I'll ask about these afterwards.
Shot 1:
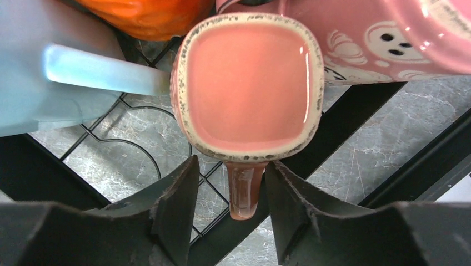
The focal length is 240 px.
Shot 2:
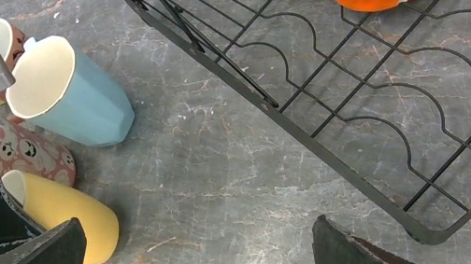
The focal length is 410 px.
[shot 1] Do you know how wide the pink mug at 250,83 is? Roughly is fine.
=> approx. 2 inches
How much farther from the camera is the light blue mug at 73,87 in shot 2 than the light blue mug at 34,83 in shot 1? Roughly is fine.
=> 10 inches
